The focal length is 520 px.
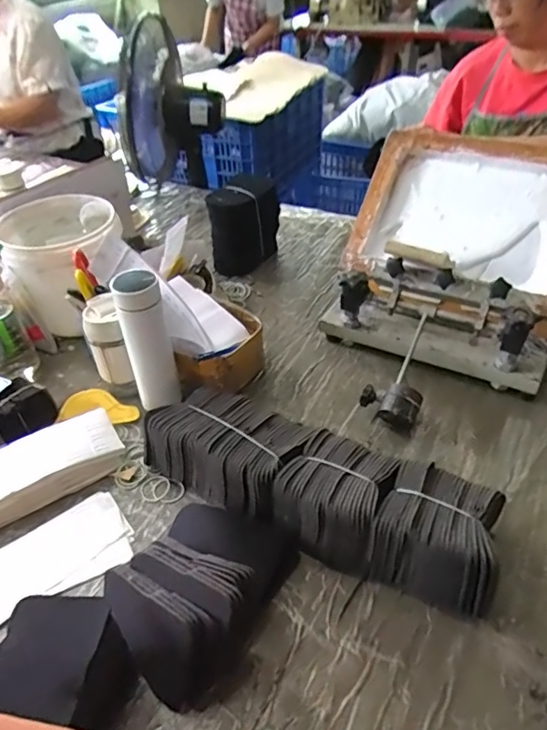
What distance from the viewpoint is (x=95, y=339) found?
77.7 centimetres

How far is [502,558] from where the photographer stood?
613 mm

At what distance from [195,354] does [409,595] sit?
0.439 m

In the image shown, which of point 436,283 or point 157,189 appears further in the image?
point 157,189

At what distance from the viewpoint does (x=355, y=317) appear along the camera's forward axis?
883 mm

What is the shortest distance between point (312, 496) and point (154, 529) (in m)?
0.223

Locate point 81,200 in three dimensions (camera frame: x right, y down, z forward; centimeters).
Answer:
(-35.8, -30.6, 97.2)

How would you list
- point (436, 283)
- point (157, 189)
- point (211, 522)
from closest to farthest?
1. point (211, 522)
2. point (436, 283)
3. point (157, 189)

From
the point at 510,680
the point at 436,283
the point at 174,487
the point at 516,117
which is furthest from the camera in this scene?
the point at 516,117

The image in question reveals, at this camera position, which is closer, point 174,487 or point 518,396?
point 174,487

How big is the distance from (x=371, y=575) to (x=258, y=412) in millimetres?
253

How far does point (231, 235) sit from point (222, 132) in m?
0.639

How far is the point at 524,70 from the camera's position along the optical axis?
1018 mm

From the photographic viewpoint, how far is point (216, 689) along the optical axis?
20.62 inches

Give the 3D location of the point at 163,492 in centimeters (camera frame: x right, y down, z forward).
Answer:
(-14.9, 17.4, 70.9)

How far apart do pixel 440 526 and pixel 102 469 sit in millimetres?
454

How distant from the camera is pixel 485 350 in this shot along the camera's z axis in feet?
2.804

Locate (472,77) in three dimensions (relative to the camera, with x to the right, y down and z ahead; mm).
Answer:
(418, -602, 1090)

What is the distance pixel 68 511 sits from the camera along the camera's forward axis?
684 millimetres

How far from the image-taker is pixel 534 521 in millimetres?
645

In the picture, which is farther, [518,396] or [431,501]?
[518,396]

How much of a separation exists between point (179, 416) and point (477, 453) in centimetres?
41.9

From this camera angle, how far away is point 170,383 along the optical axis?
83.9 cm
